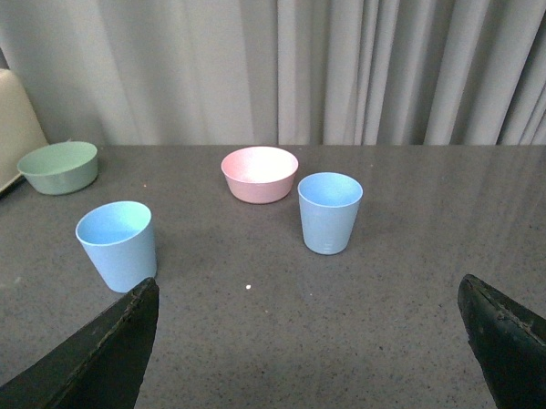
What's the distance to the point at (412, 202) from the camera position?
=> Approximately 563 millimeters.
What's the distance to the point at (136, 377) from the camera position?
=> Approximately 86 millimeters.
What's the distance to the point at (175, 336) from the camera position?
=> Approximately 360 millimeters.
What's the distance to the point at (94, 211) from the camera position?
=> Approximately 408 millimeters.
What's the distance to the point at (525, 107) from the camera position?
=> Approximately 669 millimeters.
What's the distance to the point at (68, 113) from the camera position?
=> Approximately 750 millimeters.
